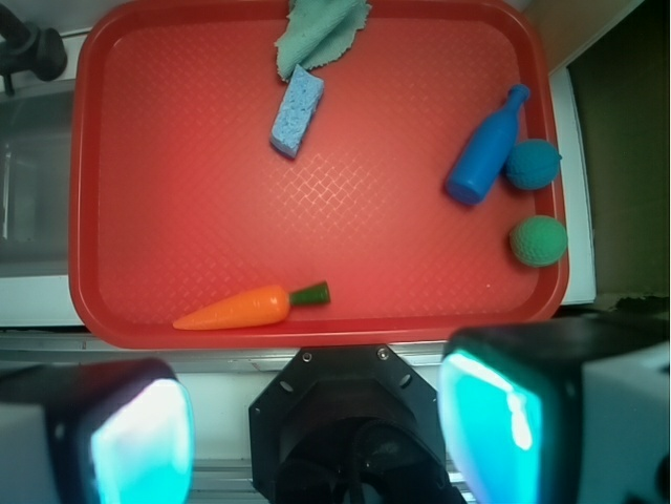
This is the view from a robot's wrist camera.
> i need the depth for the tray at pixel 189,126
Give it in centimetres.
Around 29.4 cm.
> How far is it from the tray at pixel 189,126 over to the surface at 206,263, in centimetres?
Around 11.9 cm, point to point.
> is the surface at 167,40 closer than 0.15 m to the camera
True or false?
false
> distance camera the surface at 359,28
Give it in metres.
About 0.301 m from the camera.
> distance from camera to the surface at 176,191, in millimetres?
Roughly 290 mm.
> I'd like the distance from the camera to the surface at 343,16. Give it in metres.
0.276 m.
